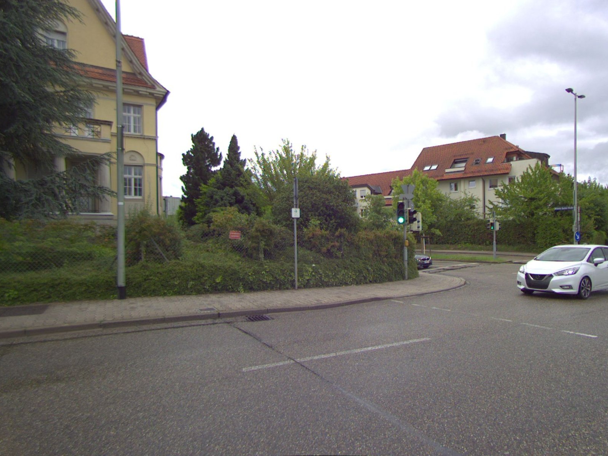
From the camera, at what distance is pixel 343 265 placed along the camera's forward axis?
39.2ft

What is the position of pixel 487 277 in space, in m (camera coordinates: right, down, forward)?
(7.54, 1.96, 14.86)

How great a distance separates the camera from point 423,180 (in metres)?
51.2

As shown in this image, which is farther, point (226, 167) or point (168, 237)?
point (226, 167)

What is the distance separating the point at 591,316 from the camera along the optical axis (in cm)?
703

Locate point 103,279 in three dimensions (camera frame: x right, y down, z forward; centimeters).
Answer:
(-439, 108, 852)

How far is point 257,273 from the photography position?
1008 centimetres

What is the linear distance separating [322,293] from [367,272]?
3.46m

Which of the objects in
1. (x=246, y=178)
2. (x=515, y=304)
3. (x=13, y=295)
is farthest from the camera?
(x=246, y=178)

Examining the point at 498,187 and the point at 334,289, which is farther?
the point at 498,187

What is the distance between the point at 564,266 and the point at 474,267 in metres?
11.6

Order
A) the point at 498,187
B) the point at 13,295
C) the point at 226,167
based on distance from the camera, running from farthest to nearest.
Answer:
the point at 498,187 > the point at 226,167 > the point at 13,295

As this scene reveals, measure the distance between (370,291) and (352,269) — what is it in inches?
83.8

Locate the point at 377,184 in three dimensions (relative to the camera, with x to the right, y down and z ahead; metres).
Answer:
(11.88, -6.69, 59.32)

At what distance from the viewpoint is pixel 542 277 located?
10.4m

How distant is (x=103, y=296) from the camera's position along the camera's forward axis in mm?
8440

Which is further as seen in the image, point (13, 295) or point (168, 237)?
point (168, 237)

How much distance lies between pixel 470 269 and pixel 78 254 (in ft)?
59.1

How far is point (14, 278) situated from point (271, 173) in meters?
10.2

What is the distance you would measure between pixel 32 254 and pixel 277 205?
22.5 ft

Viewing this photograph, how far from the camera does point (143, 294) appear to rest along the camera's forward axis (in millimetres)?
8671

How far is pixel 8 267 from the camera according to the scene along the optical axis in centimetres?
907

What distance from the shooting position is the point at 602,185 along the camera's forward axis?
189ft
